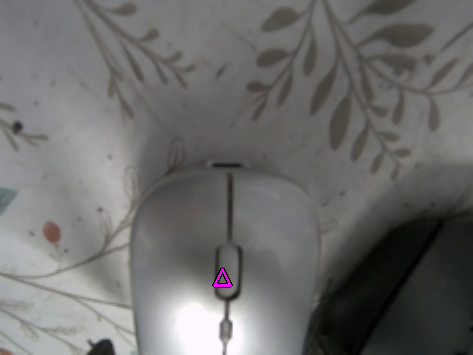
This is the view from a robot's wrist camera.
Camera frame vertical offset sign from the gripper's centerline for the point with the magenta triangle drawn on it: Up.
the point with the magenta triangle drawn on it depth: 7 centimeters.
